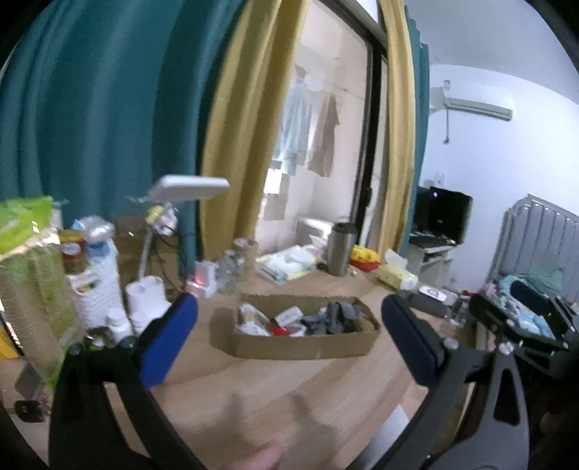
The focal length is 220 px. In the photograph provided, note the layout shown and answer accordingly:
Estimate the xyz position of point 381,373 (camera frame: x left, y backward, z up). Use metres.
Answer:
(-0.172, -0.322, -0.257)

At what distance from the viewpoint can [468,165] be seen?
157.9 centimetres

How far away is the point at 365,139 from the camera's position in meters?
1.224

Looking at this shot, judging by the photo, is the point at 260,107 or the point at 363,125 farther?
the point at 363,125

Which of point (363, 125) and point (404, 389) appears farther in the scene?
point (363, 125)

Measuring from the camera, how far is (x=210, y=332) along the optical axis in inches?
15.34

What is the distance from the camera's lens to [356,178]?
4.381 ft

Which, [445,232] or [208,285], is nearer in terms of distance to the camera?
[208,285]

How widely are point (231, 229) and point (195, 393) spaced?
486mm

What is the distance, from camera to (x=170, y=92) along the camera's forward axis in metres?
0.405

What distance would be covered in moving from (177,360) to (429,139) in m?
2.599

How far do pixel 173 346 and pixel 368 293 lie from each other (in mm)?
628

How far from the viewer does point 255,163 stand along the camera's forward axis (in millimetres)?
600

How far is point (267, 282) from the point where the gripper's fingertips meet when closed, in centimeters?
51.3

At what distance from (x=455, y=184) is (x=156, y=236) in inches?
94.08

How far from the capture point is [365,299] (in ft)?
1.923

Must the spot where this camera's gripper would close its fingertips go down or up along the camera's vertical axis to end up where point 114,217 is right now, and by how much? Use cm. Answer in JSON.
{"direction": "up", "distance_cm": 7.0}

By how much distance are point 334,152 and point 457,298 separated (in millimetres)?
1857

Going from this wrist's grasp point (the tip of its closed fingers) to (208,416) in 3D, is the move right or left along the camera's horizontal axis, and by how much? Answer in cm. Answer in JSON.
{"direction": "left", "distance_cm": 10.8}

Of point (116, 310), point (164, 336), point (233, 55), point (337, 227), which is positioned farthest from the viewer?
point (337, 227)

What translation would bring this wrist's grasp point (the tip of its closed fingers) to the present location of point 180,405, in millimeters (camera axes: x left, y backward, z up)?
(151, -84, -207)

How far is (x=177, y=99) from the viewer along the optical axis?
0.401 meters

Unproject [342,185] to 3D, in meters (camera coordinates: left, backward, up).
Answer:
(-0.445, -1.725, 0.391)

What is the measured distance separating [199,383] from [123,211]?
39.3 centimetres

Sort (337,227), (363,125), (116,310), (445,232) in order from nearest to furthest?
(116,310), (337,227), (363,125), (445,232)

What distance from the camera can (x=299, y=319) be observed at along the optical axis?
0.395m

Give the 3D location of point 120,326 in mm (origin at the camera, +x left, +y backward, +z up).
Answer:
(272, -263, -151)
